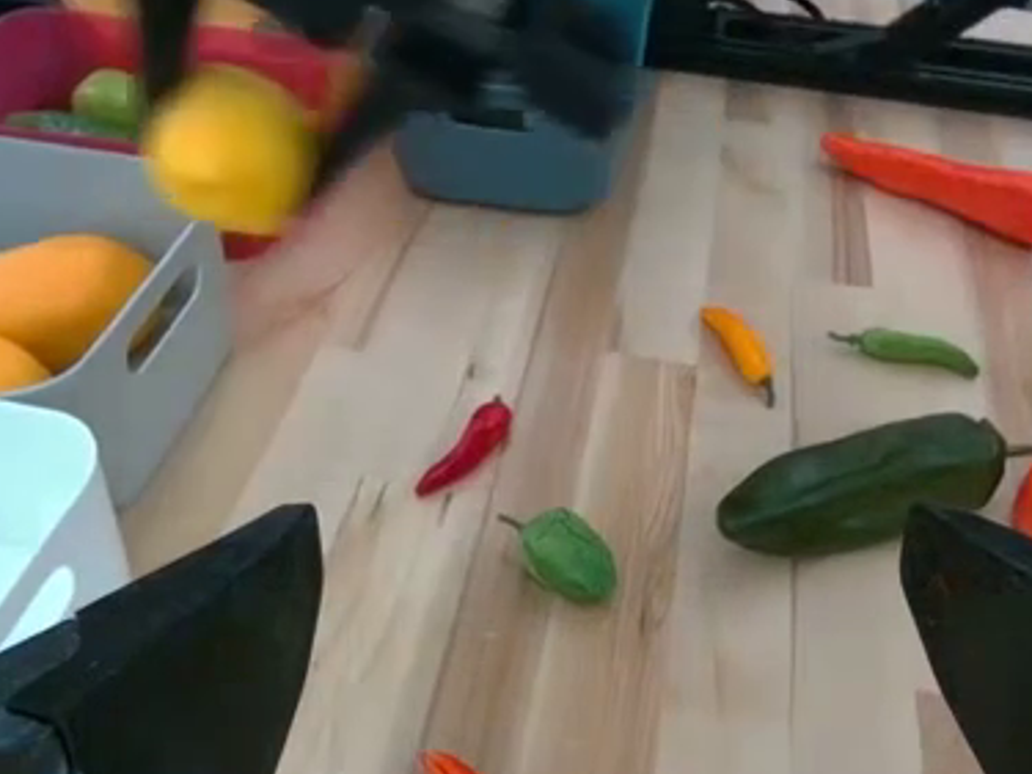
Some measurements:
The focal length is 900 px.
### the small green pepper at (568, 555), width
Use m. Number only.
0.03

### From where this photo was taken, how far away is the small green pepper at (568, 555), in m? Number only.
0.32

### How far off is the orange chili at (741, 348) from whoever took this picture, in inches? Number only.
16

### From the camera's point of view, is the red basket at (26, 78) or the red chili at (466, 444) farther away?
red basket

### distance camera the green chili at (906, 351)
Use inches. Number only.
17

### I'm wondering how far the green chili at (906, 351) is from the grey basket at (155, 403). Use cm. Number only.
34

